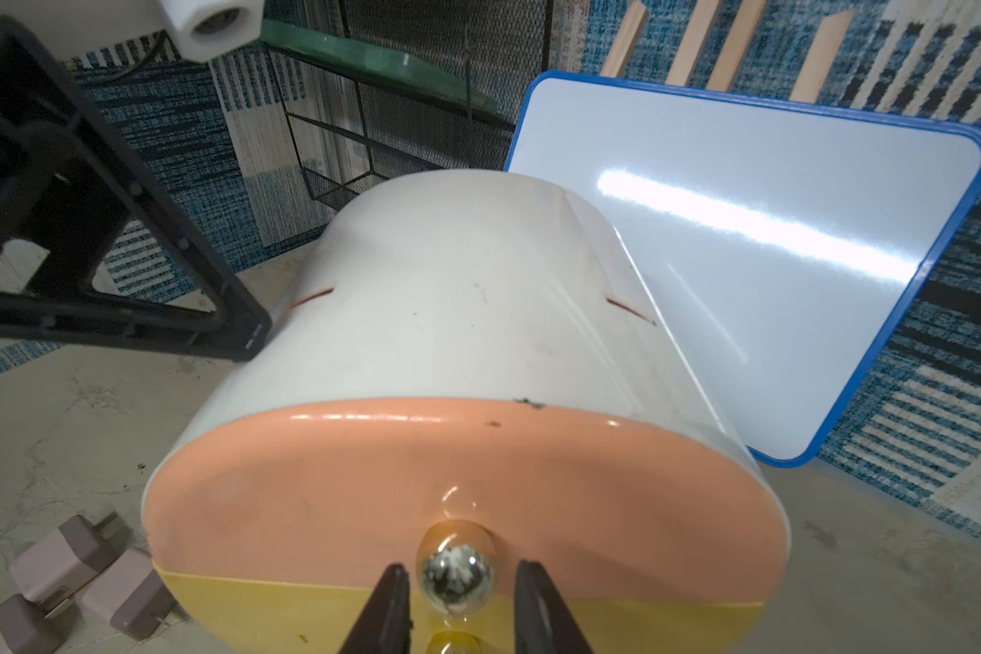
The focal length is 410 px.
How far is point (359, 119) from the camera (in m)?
0.626
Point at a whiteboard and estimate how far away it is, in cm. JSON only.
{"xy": [784, 211], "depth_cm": 27.3}
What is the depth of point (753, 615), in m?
0.125
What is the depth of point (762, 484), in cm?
10.7
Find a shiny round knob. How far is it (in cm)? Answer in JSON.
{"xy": [455, 552], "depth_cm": 9.7}
